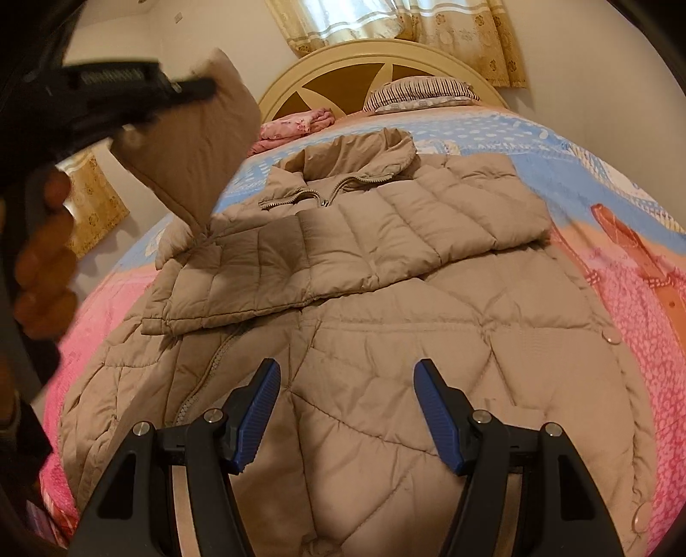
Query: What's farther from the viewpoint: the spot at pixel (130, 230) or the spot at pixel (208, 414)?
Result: spot at pixel (130, 230)
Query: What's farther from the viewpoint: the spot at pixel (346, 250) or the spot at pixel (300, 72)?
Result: spot at pixel (300, 72)
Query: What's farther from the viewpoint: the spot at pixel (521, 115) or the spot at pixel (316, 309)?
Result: spot at pixel (521, 115)
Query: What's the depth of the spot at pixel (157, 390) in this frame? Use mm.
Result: 146
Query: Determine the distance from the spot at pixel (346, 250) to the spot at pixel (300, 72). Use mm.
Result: 1798
